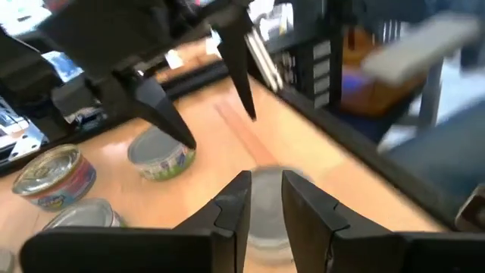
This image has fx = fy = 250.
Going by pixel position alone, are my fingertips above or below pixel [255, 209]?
above

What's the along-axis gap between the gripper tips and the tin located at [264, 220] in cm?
9

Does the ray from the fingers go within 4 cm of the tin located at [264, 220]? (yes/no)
no

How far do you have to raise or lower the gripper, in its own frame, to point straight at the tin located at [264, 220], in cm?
10 down

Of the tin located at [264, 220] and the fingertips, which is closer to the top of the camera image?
the fingertips

